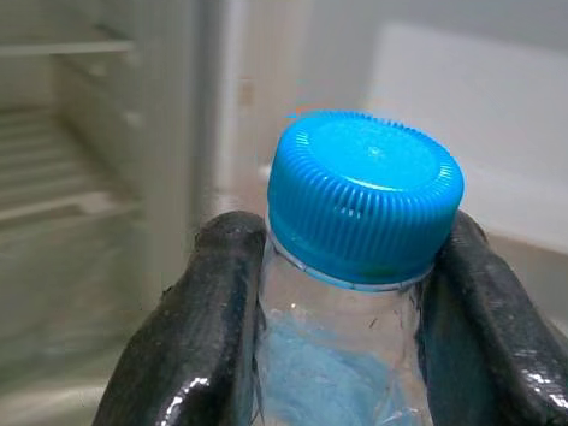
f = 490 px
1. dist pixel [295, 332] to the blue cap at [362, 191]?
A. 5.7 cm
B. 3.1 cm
B
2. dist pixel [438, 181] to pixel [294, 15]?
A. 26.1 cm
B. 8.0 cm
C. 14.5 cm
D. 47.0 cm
A
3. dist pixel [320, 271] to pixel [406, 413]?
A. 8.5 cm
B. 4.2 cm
B
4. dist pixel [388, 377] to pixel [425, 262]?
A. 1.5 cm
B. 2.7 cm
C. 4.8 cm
B
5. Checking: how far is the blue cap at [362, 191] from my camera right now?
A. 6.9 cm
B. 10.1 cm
A
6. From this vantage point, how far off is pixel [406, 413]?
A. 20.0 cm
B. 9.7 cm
B
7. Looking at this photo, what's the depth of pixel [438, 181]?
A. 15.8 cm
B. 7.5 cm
B
